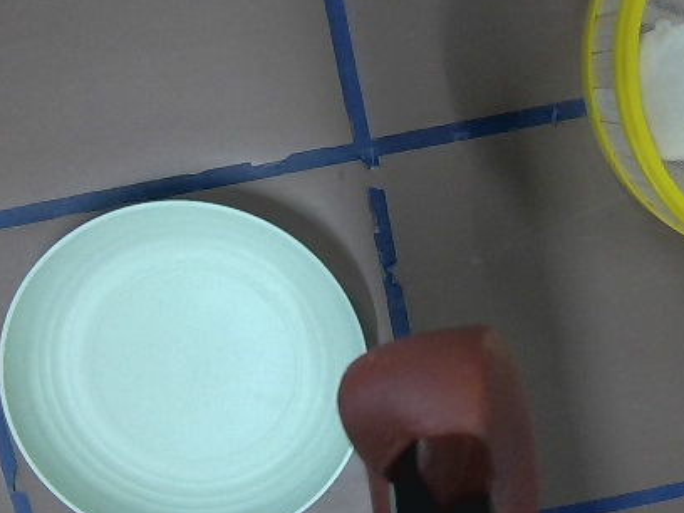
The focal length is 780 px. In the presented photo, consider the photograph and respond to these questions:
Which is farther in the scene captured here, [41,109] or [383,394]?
[41,109]

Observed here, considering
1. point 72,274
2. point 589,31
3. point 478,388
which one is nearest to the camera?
point 478,388

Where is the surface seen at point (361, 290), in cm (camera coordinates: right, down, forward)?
(1.1, 2.0, 44.2)

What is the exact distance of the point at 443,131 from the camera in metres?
0.42

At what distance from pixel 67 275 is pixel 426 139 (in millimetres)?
208

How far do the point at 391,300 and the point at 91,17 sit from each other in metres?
0.22

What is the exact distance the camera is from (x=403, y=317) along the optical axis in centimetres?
44.5

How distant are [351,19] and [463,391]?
304mm

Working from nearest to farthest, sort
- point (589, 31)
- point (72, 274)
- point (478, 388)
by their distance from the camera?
1. point (478, 388)
2. point (589, 31)
3. point (72, 274)

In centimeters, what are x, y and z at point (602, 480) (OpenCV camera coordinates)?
(15.8, 13.6, 46.5)

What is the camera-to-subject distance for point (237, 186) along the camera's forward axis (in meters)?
0.43

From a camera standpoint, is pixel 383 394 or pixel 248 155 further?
pixel 248 155

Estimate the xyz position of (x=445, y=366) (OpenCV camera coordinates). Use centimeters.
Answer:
(2.0, 2.2, 15.2)

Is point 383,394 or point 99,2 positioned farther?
point 99,2

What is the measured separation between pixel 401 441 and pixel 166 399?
32.6 cm

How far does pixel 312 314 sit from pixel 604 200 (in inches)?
6.89

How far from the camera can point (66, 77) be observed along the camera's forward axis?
41.8 centimetres

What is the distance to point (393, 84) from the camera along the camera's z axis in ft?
1.37

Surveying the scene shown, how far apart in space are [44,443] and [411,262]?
0.749 feet

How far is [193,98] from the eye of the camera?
0.42 m

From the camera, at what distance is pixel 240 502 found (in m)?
0.45

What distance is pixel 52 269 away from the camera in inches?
16.54

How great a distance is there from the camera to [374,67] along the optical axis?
1.362 ft
